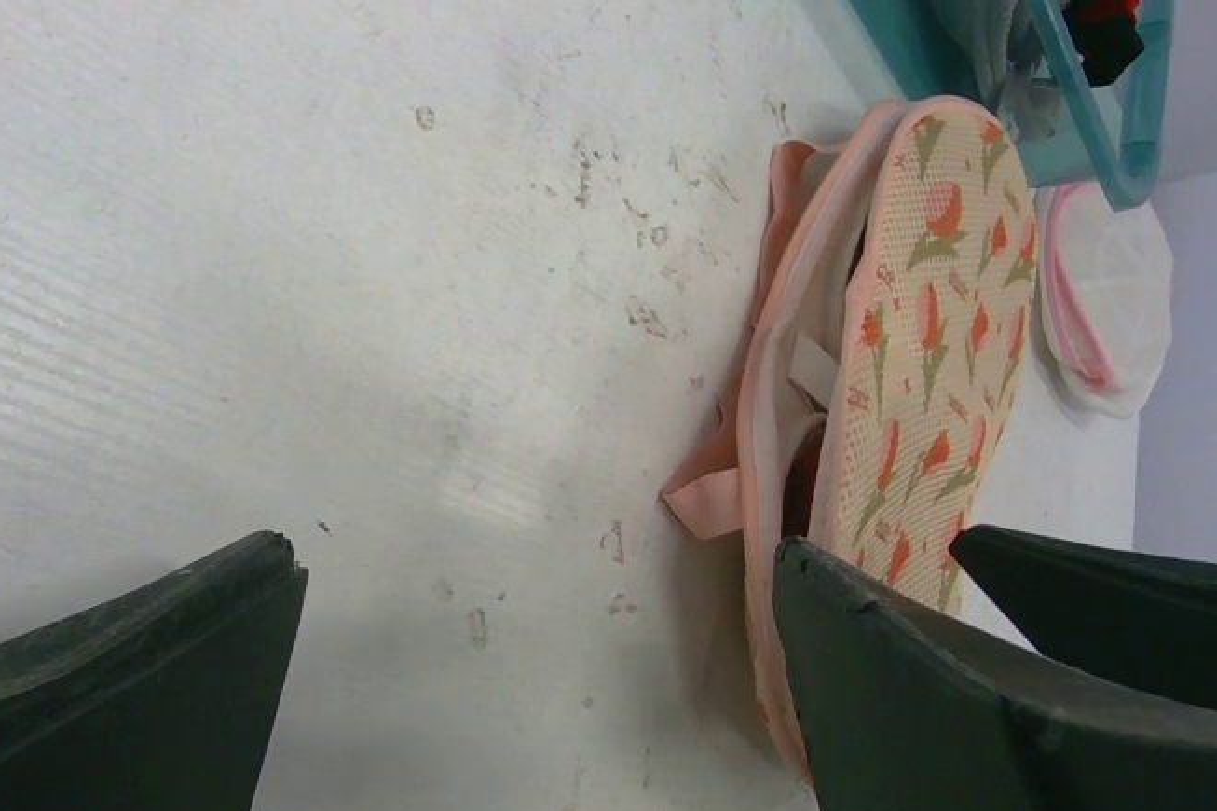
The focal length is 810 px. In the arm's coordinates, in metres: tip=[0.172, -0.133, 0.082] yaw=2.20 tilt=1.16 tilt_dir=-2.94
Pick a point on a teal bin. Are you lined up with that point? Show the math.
Teal bin: pixel (1087, 129)
Where the gripper would land if lowered vertically: (337, 543)
Offset right in the image ≈ 0.321 m
Offset up in the image ≈ 0.192 m
Image right, in the arm's axes = (cos(yaw), sin(yaw)) = (cos(2.20), sin(2.20)) = (-0.589, 0.808)
Image up, in the arm's axes = (-sin(yaw), cos(yaw)) = (-0.808, -0.589)
Move = offset right * image right + offset up * image up = 0.321 * (-0.589, 0.808) + 0.192 * (-0.808, -0.589) = (-0.344, 0.146) m
New position = tip + move = (0.172, -0.133) + (-0.344, 0.146) = (-0.172, 0.013) m
Distance to move = sqrt((-0.344)^2 + 0.146^2) = 0.374 m
Lined up (within 0.02 m)? 0.374 >= 0.02, so no
